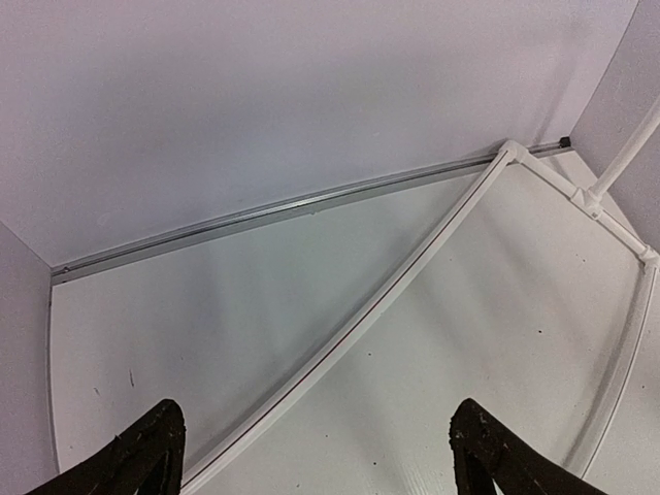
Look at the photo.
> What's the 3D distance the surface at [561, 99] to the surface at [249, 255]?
678 mm
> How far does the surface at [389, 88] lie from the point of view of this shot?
457 mm
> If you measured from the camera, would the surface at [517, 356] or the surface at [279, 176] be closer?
the surface at [517, 356]
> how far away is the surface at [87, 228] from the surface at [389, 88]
516 mm
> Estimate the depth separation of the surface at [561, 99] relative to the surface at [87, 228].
79 mm
